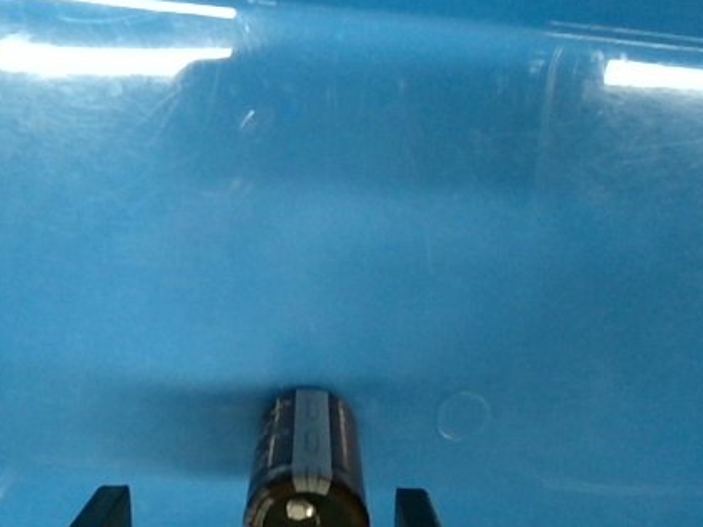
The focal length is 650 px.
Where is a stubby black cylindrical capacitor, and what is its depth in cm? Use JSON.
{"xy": [305, 514], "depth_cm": 15.2}
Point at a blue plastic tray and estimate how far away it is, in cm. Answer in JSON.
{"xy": [126, 163], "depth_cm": 17.4}
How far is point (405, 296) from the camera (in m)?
0.185
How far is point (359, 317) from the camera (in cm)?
18.7
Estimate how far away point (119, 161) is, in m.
0.173
